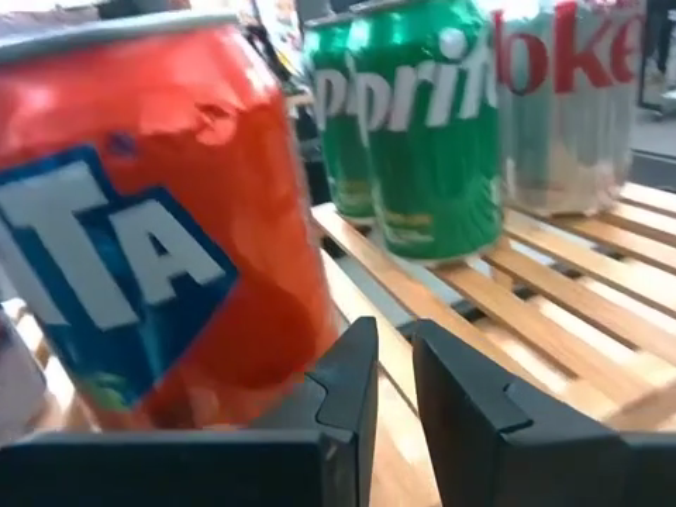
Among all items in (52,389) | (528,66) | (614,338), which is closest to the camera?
(614,338)

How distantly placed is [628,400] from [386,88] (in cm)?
14.4

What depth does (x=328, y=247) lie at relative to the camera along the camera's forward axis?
11.56 inches

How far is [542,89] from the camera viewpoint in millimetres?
222

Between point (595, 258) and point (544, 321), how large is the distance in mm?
57

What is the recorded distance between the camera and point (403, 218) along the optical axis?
0.219m

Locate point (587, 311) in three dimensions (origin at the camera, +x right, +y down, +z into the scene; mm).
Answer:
(99, 23, 176)

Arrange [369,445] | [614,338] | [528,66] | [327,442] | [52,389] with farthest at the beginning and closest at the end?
[528,66]
[52,389]
[614,338]
[369,445]
[327,442]

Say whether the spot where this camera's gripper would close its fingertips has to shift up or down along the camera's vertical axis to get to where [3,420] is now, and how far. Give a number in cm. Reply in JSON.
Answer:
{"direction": "down", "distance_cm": 4.1}

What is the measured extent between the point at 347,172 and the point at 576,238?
135 millimetres

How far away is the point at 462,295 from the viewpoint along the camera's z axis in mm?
207

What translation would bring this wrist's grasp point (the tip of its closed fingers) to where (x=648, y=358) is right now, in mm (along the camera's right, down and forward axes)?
(91, 15, 40)

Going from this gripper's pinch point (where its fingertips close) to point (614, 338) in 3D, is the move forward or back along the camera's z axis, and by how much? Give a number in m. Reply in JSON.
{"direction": "forward", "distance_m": 0.054}

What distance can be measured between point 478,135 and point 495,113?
0.051 feet

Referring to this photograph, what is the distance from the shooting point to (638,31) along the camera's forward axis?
0.210 metres

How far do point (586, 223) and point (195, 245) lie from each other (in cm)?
22.0

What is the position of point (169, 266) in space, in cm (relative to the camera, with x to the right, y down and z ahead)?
(-3.5, 0.3, 9.6)

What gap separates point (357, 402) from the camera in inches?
2.56

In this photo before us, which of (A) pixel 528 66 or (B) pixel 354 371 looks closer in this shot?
(B) pixel 354 371

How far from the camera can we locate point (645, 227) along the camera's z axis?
229 mm

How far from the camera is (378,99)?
19.5 cm

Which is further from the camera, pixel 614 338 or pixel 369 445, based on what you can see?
pixel 614 338

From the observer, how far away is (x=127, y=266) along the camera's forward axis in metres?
0.096

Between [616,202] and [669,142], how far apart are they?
352.5 cm

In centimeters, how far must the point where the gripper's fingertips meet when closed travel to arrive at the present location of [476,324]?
9.3

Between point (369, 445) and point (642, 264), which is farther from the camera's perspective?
point (642, 264)

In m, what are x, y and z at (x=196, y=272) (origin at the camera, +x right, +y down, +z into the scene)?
(-0.030, 0.004, 0.097)
